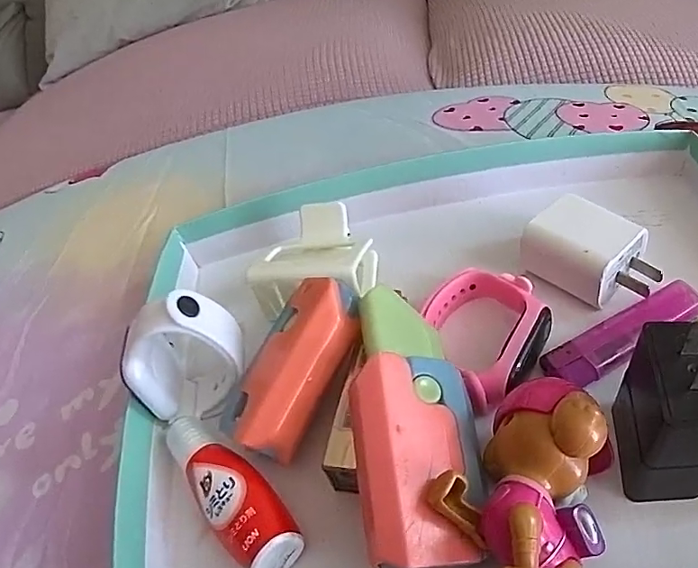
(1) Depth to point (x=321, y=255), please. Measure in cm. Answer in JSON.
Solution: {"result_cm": 24.9}
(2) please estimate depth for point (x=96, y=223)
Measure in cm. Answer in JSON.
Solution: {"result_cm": 38.6}
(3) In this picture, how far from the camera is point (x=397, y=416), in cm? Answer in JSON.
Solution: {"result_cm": 16.5}
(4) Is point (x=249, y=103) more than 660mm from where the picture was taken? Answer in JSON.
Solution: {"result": false}
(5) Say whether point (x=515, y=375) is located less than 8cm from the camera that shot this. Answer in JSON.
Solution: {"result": false}
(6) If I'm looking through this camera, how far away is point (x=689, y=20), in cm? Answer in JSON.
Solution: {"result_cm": 49.5}
